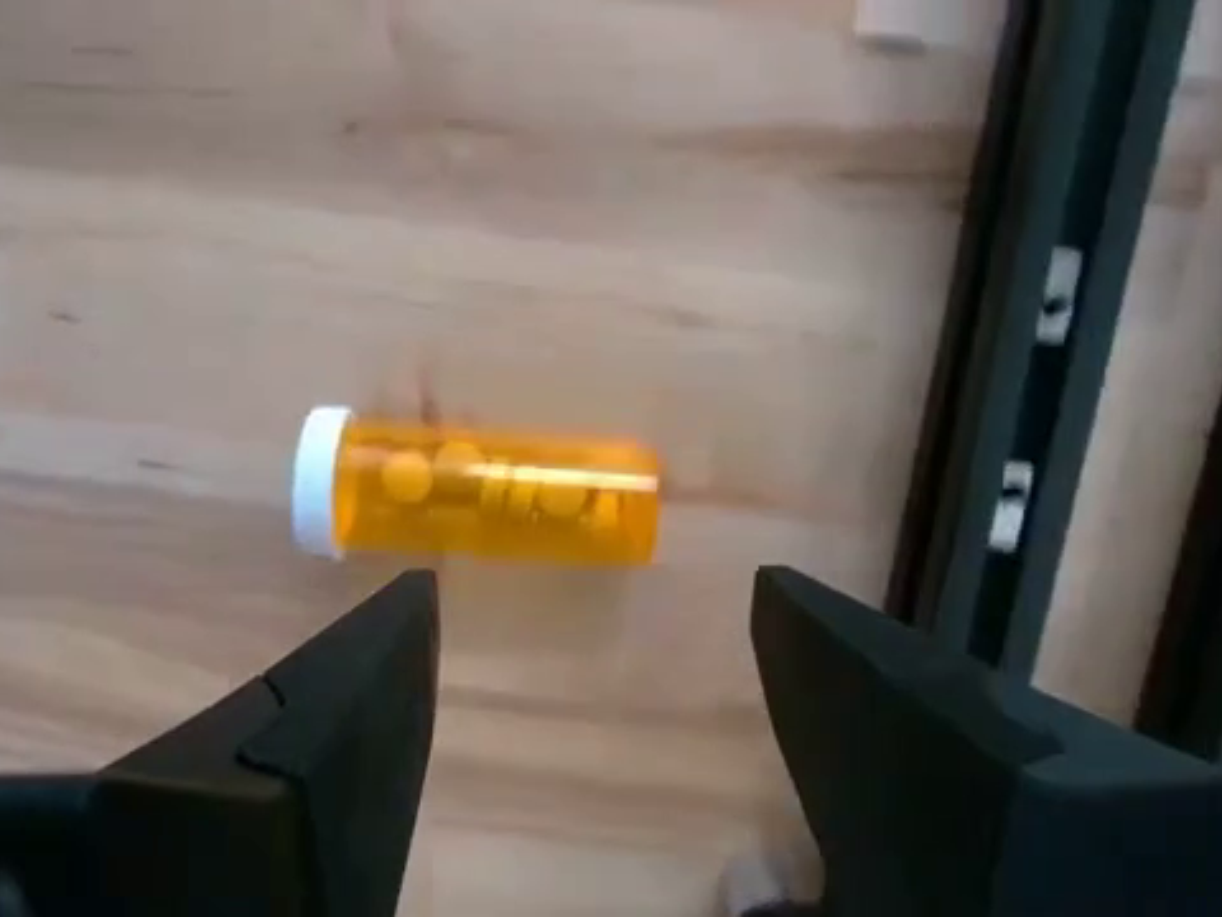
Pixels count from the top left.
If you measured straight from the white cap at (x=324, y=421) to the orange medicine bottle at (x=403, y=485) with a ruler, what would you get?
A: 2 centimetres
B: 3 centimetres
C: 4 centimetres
A
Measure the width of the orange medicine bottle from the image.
2 centimetres
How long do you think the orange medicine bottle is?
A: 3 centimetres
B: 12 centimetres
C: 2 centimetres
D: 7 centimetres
D
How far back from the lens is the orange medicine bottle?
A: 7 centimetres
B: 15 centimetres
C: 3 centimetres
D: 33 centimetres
B
